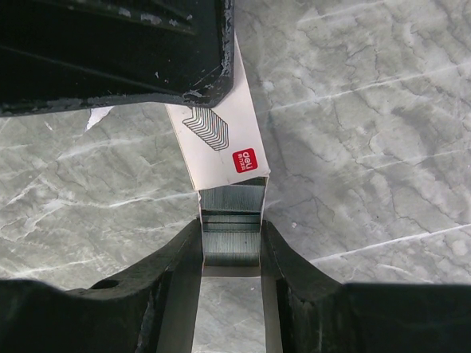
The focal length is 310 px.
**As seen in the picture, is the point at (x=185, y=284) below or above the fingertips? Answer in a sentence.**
The point at (x=185, y=284) appears below the fingertips in the picture.

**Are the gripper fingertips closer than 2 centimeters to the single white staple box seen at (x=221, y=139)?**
No

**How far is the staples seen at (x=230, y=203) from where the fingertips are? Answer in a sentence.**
The Euclidean distance from the gripper fingertips to the staples seen at (x=230, y=203) is 0.022 meters.

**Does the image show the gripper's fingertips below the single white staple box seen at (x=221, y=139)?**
Yes.

